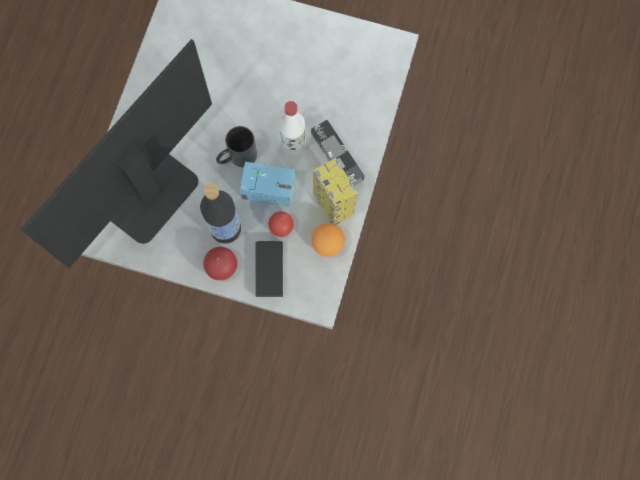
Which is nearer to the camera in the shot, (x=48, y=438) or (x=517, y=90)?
(x=48, y=438)

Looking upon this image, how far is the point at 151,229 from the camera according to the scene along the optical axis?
205.1 cm

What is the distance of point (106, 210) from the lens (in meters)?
1.923

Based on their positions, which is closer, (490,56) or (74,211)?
(74,211)

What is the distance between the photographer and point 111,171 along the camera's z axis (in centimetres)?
181.3

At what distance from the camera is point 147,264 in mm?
2039

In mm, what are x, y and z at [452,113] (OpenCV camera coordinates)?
(492, -470, 3139)

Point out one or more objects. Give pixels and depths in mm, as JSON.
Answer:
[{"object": "monitor", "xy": [129, 168], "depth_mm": 1814}]

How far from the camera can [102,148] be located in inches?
67.20

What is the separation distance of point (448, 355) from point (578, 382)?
1.478 feet

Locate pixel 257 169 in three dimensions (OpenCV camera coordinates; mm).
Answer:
(-150, -169, 2025)

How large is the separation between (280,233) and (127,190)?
370 millimetres

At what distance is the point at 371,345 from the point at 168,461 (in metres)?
0.785

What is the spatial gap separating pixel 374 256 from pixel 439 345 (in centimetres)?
38.5

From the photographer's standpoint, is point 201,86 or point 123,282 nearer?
point 201,86

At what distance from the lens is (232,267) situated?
1979mm

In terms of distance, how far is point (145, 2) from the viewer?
10.659ft

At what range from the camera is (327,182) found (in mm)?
1913
